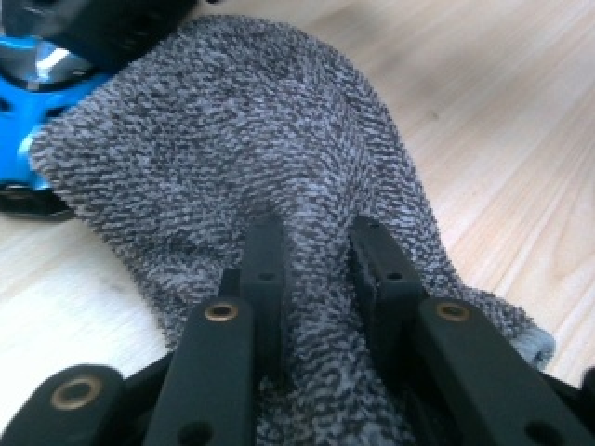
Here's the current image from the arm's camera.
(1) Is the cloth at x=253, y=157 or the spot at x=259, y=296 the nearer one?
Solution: The spot at x=259, y=296
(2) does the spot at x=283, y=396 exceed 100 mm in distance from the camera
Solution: No
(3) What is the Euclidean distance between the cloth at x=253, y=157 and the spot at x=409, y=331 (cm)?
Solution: 4.9 cm
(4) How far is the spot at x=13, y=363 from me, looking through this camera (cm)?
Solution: 10.9 cm
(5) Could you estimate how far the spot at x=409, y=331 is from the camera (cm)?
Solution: 7.3 cm
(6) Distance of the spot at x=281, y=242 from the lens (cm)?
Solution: 8.1 cm
